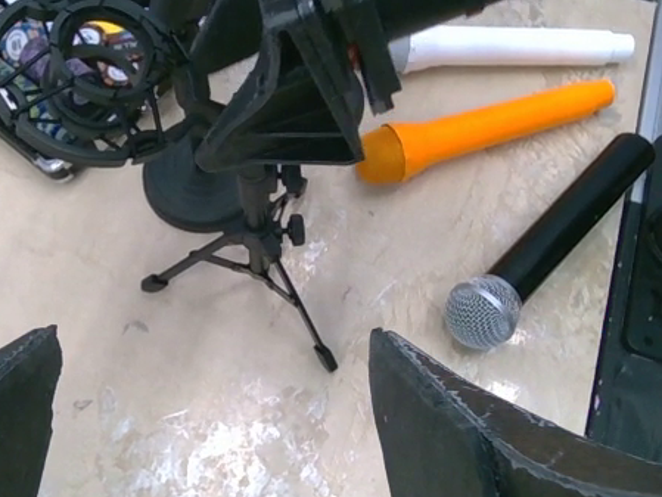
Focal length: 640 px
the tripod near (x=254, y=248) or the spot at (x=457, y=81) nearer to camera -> Should be the tripod near (x=254, y=248).
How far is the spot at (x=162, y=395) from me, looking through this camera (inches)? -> It's roughly 18.2 in from the lens.
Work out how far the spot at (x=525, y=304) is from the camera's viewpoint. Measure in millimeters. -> That's 516 mm.
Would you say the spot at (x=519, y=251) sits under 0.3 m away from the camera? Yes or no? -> no
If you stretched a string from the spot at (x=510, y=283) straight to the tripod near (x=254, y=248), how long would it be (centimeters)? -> 18.9 cm or so.
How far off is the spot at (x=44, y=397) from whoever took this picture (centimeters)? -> Close to 12.8 cm.
